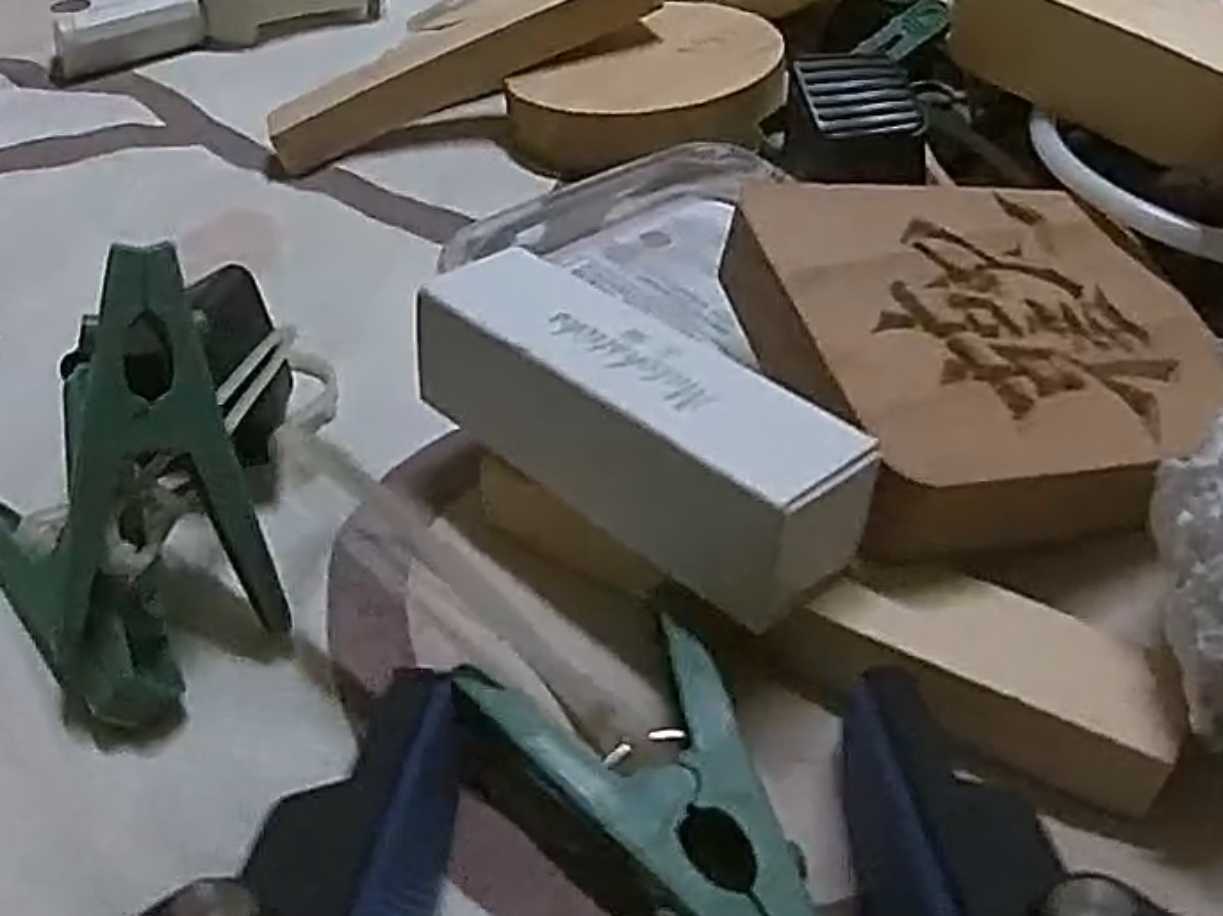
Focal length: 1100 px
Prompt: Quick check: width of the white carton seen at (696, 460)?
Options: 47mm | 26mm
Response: 26mm

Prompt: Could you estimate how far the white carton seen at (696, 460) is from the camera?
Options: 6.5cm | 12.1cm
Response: 12.1cm

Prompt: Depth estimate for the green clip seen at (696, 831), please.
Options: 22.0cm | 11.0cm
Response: 11.0cm

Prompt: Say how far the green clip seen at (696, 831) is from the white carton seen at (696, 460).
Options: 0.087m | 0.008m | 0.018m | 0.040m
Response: 0.040m

